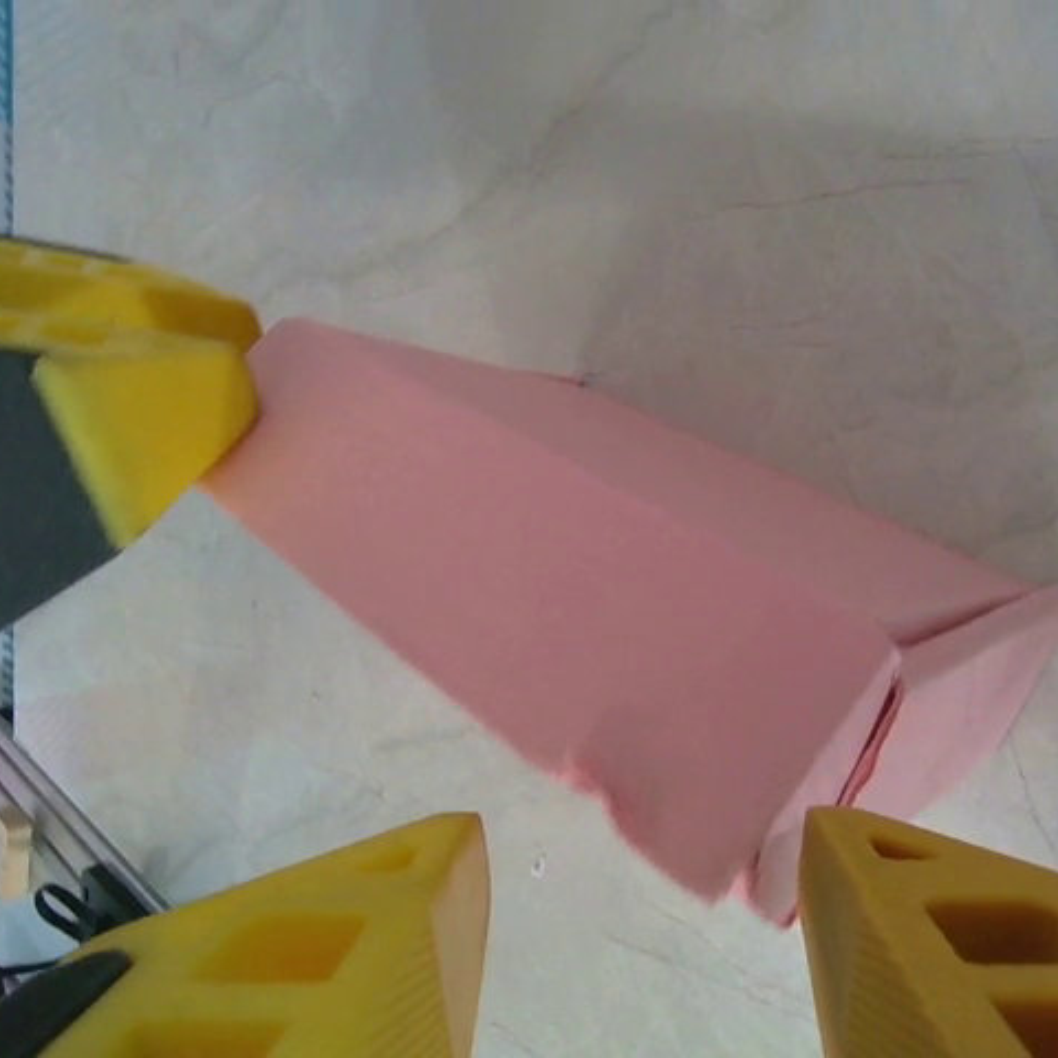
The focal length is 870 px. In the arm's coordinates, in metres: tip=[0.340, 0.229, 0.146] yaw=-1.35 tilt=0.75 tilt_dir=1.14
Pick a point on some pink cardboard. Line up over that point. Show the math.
Pink cardboard: at (693, 633)
Spot straight below the gripper: (708, 820)
Offset right in the image ≈ -0.009 m
Offset up in the image ≈ 0.020 m
Image right, in the arm's axes = (cos(yaw), sin(yaw)) = (cos(-1.35), sin(-1.35)) = (0.219, -0.976)
Image up, in the arm's axes = (-sin(yaw), cos(yaw)) = (0.976, 0.219)
Move = offset right × image right + offset up × image up = -0.009 × (0.219, -0.976) + 0.020 × (0.976, 0.219) = (0.018, 0.013) m
Goal = tip + move = (0.340, 0.229) + (0.018, 0.013) = (0.358, 0.242) m
Distance to move = √(0.018² + 0.013²) = 0.022 m
Lined up before the move (within 0.02 m)? 0.022 ≥ 0.02, so no
